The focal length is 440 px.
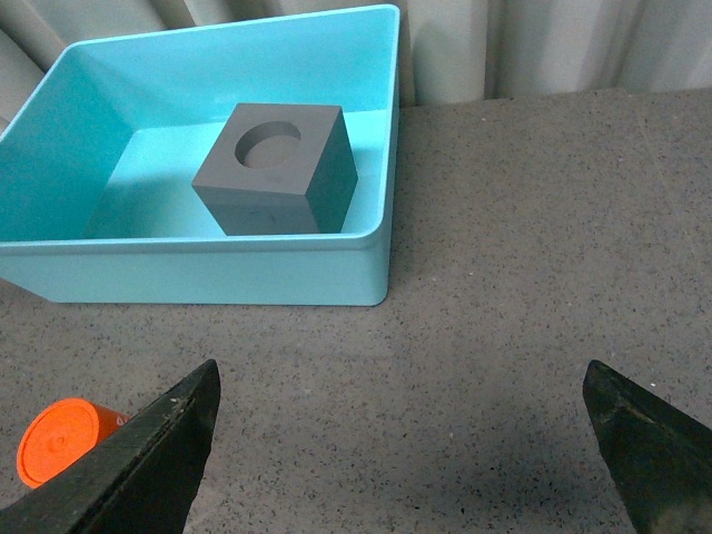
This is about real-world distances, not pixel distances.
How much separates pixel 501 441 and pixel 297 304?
0.548 feet

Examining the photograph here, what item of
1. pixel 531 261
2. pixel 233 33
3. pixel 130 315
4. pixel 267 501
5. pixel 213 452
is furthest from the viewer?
pixel 233 33

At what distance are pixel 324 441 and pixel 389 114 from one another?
0.22 metres

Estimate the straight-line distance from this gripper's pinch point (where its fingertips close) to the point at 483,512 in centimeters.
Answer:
19.9

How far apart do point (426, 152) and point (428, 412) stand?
234mm

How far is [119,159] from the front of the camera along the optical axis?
1.546 feet

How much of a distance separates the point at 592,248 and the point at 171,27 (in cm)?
42.0

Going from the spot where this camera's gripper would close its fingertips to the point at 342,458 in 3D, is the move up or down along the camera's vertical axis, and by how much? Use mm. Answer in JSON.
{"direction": "down", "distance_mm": 95}

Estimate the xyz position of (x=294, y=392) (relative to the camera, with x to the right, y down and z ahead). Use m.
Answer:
(-0.043, 0.083, 0.305)

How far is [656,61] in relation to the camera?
417 mm

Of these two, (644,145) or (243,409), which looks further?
(644,145)

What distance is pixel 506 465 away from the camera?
0.26 metres

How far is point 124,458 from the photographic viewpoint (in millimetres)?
67

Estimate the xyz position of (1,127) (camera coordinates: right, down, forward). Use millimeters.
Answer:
(-386, -158, 477)

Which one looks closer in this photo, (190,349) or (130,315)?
(190,349)

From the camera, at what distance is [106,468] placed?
0.07m

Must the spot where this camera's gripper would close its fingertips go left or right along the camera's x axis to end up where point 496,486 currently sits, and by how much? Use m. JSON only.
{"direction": "right", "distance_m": 0.073}

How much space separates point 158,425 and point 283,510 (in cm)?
22.6

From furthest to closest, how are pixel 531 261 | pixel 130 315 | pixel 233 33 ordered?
pixel 233 33 → pixel 130 315 → pixel 531 261

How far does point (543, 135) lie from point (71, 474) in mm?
418

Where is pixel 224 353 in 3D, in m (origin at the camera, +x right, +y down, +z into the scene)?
(-0.099, 0.060, 0.330)

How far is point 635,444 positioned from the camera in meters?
0.08

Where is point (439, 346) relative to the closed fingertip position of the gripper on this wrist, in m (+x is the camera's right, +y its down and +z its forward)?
(0.049, 0.029, 0.205)

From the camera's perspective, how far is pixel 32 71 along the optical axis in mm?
448

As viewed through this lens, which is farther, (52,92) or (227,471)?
(52,92)

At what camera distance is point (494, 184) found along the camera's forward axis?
14.67 inches

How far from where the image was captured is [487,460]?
263 millimetres
